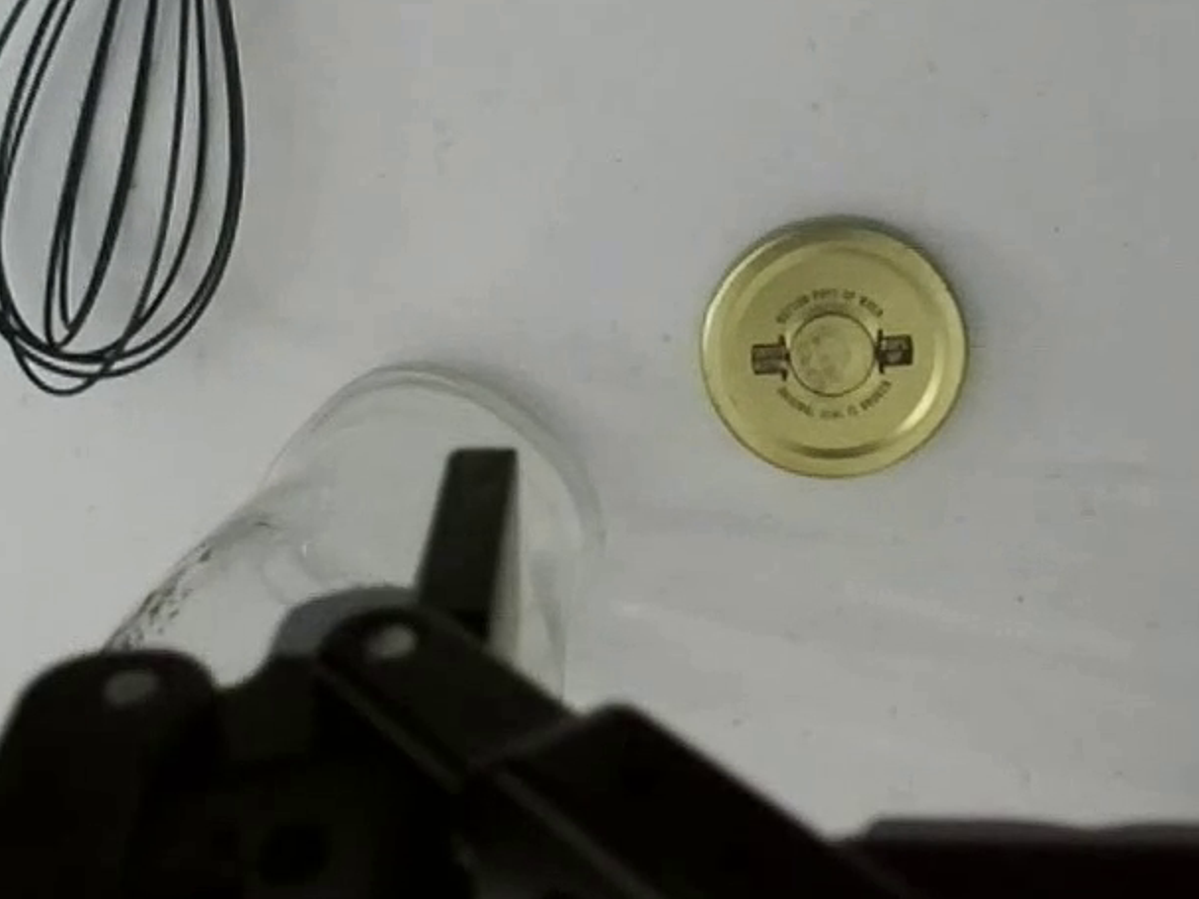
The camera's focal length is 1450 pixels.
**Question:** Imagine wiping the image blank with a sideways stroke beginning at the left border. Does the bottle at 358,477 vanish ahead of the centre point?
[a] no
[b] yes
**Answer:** [b] yes

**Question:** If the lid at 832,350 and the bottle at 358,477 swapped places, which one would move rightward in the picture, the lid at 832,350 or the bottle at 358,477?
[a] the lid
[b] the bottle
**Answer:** [b] the bottle

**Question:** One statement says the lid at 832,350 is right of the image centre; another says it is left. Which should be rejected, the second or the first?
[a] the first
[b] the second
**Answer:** [b] the second

